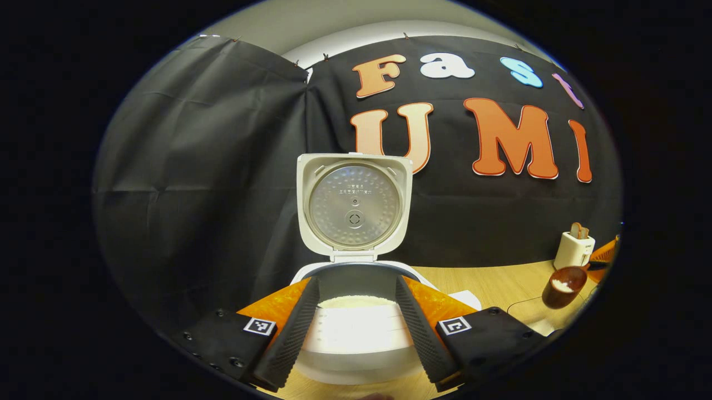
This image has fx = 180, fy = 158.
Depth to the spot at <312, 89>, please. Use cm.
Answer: 91.5 cm or so.
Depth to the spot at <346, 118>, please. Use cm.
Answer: 79.5 cm or so.
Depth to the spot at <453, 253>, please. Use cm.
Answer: 58.8 cm or so.
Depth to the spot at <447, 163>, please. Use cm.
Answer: 53.7 cm or so.
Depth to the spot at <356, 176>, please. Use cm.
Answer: 37.8 cm or so.
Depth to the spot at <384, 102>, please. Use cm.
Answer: 64.6 cm or so.
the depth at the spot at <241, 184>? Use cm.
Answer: About 60.3 cm.
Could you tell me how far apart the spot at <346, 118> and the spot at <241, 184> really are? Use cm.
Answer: Best guess: 59.9 cm.
